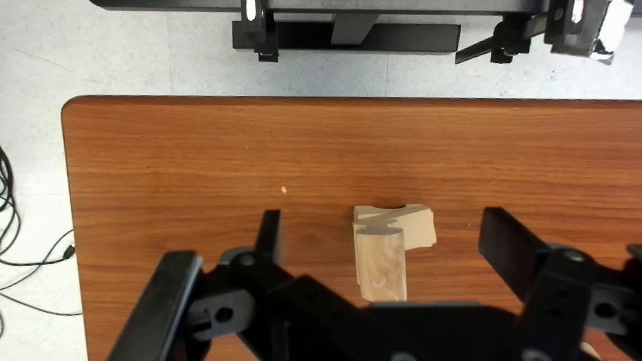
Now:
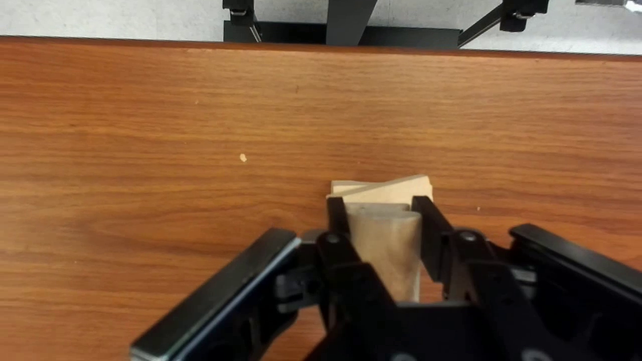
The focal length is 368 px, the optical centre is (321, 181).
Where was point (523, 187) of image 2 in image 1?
[505, 206]
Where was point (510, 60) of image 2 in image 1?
[494, 109]
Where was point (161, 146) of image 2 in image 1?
[219, 182]
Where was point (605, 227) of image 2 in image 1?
[570, 235]
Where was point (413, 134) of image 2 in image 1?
[417, 168]
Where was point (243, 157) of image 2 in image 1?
[283, 189]
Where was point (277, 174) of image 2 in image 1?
[310, 202]
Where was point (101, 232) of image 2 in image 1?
[173, 249]
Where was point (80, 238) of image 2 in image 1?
[157, 254]
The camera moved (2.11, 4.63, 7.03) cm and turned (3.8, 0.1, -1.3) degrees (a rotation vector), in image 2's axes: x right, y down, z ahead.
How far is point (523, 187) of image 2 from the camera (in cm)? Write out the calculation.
Match in image 1: (505, 206)
Lens distortion: small
Without the rotation = (505, 206) rotated by (-3.8, -0.1, 1.3) degrees = (505, 235)
Disparity in y = 235 − 187 = 48 px
Pixels from centre = 235 − 181 = 54 px
Depth = (focal length × move down − pixels from centre × move ahead) ÷ disparity = (368 × 4.63 − 54 × 7.03) ÷ 48 = (1703.84 − 379.62) ÷ 48 = 1324.22 ÷ 48 = 27.6 cm
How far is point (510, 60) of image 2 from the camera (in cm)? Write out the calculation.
Match in image 1: (494, 109)
Lens distortion: small
Without the rotation = (494, 109) rotated by (-3.8, -0.1, 1.3) degrees = (493, 138)
Disparity in y = 138 − 60 = 78 px
Pixels from centre = 138 − 181 = -43 px
Depth = (focal length × move down − pixels from centre × move ahead) ÷ disparity = (368 × 4.63 − (-43) × 7.03) ÷ 78 = (1703.84 − (-302.29)) ÷ 78 = 2006.13 ÷ 78 = 25.7 cm
